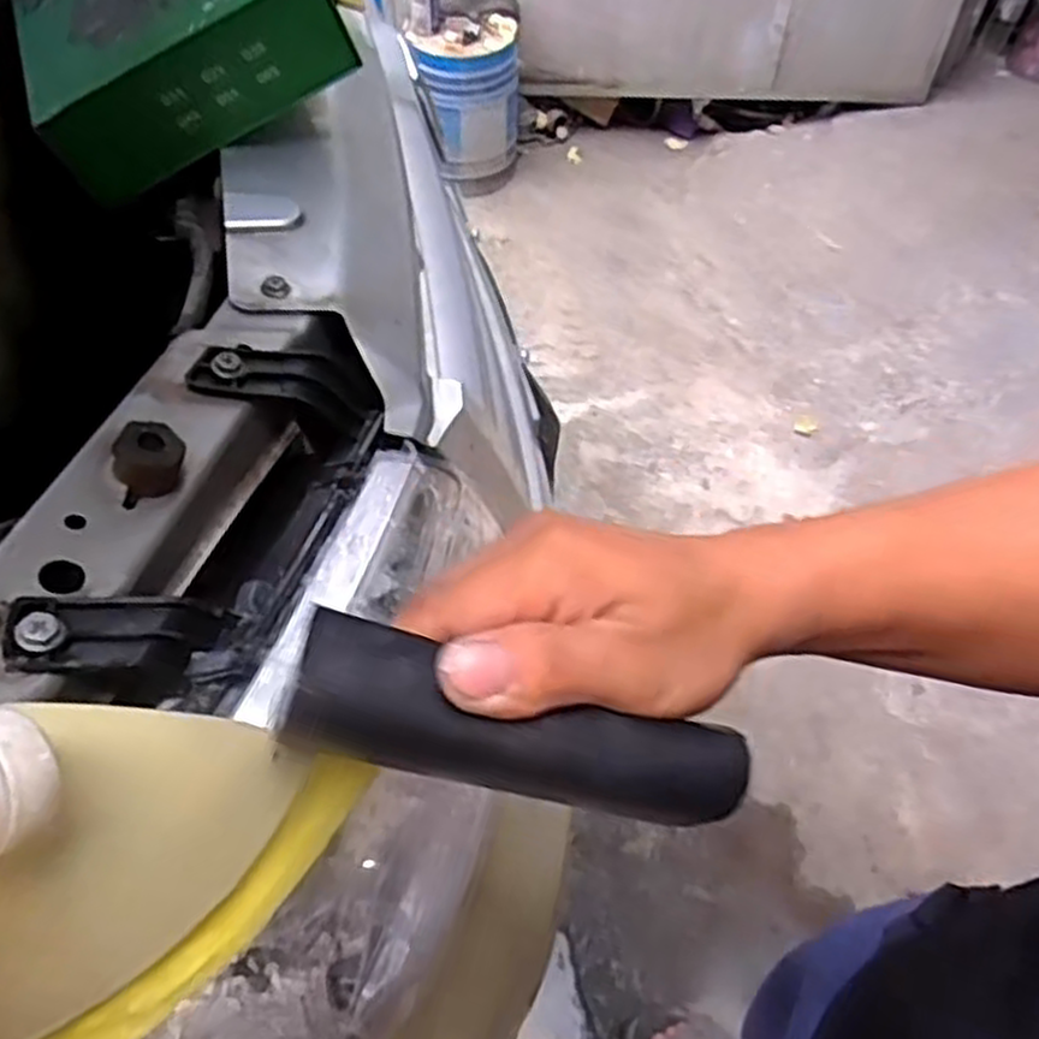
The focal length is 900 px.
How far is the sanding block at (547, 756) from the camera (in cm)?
26.3
